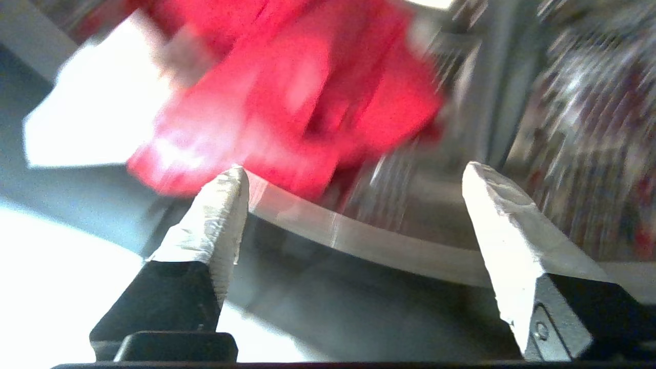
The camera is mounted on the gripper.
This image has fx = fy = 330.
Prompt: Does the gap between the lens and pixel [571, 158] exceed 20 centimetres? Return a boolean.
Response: true

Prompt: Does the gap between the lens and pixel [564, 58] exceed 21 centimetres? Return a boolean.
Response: true

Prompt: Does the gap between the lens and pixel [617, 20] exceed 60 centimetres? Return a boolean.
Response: false

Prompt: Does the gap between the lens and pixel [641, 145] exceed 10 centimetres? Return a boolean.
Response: true

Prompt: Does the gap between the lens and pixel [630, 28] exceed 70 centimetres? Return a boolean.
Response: false

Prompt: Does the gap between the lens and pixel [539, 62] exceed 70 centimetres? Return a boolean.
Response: false

